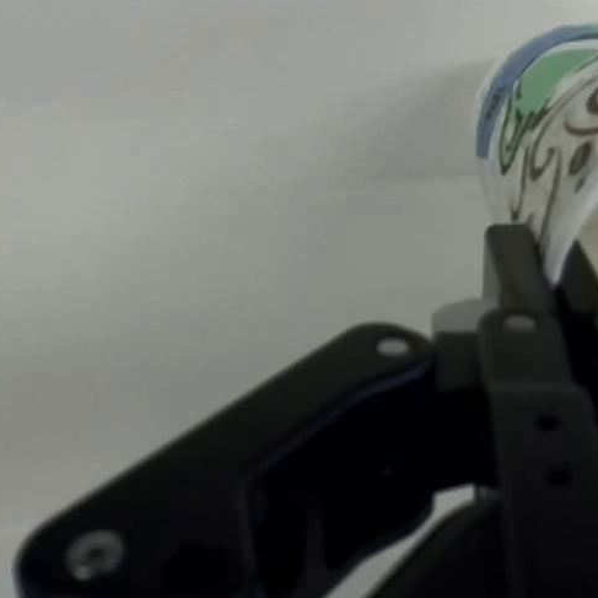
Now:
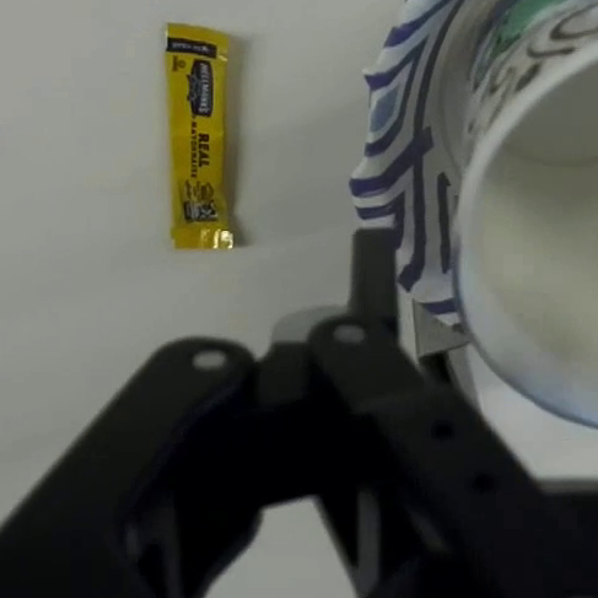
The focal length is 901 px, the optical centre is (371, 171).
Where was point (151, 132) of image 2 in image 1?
hidden
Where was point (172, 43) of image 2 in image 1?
hidden
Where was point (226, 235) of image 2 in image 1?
out of view
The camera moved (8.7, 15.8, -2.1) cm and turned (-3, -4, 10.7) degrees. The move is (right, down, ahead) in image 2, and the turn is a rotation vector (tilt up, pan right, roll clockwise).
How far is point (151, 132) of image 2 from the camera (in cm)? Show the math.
In image 1: hidden, so can't triangulate
Depth by eye ≈ 40.3 cm
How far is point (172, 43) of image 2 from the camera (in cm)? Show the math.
In image 1: hidden, so can't triangulate
Depth by eye ≈ 37.9 cm
